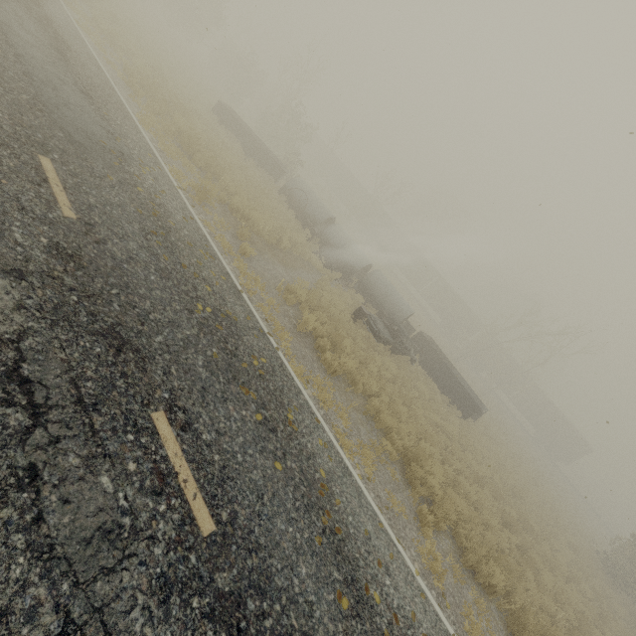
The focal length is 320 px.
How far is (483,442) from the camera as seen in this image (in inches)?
722

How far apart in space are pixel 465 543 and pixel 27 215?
36.9ft

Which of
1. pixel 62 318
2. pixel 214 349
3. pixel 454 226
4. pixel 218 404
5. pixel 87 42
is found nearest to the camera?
pixel 62 318

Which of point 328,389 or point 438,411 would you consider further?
point 438,411

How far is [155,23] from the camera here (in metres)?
29.4

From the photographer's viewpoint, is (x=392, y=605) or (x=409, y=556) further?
(x=409, y=556)

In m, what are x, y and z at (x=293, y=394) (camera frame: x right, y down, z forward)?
(-0.51, 1.60, 6.68)

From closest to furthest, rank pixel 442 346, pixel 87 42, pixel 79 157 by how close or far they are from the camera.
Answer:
pixel 79 157, pixel 87 42, pixel 442 346

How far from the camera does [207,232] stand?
9.05 m

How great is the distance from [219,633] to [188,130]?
1494cm

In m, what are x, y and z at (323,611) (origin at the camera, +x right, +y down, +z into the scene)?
(0.07, 3.57, 3.87)

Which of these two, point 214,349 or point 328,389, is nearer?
point 214,349

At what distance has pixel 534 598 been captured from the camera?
30.3 ft

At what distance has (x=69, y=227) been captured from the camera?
4.82 m

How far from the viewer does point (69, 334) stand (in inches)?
147

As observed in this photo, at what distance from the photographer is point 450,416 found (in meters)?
15.8

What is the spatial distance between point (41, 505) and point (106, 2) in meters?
25.6

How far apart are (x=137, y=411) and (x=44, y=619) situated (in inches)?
71.6

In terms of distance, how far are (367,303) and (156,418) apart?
15.7 metres

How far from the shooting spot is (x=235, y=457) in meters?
4.37

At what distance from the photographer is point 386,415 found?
907cm
